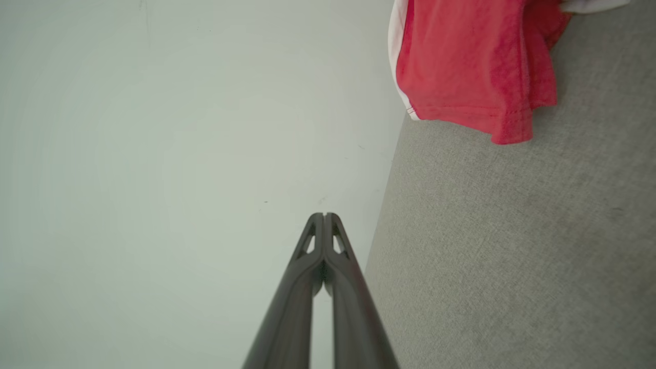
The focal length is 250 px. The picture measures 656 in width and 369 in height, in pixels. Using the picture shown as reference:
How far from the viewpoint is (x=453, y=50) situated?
0.449 feet

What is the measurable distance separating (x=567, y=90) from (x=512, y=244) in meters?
0.092

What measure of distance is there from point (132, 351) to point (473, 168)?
3.423 feet

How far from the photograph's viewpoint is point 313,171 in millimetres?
574

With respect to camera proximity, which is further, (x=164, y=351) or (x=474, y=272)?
(x=164, y=351)

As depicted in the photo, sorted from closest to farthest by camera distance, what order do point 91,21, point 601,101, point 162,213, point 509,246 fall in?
1. point 601,101
2. point 509,246
3. point 91,21
4. point 162,213

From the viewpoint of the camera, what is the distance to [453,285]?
0.208m

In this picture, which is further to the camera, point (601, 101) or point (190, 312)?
point (190, 312)

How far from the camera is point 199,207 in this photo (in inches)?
22.92

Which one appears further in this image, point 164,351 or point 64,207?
point 164,351

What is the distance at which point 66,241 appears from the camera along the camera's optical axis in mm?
577

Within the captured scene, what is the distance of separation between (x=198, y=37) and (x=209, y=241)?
1.469ft

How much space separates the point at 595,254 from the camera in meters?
0.108

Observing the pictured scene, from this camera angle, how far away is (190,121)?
0.500 metres

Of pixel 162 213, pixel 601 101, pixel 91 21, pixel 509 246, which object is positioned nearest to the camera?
pixel 601 101

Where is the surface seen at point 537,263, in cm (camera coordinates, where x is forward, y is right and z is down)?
(13.6, 11.9, 4.3)

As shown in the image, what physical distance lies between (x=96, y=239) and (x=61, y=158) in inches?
8.07

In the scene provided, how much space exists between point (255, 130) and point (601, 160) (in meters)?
0.508

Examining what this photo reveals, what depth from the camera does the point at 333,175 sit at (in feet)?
1.889

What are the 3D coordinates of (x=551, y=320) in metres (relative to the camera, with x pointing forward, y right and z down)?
(0.124, 0.118, 0.070)

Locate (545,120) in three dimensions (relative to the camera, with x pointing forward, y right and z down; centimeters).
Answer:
(14.0, 12.7, -3.8)

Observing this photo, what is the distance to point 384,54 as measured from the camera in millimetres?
482

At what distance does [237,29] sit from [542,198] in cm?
50.6
